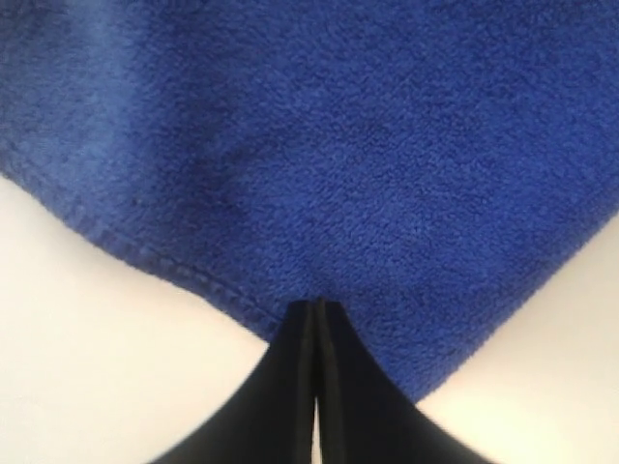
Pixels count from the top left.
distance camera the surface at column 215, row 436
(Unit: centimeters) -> around 6.5 centimeters
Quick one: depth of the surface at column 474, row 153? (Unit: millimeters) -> around 110 millimeters
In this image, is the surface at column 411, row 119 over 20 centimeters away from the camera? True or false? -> false
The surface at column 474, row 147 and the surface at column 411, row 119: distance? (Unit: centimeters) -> around 1.6 centimeters
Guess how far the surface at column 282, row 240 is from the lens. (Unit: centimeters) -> around 10.8 centimeters
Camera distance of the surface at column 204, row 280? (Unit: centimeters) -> around 10.8 centimeters
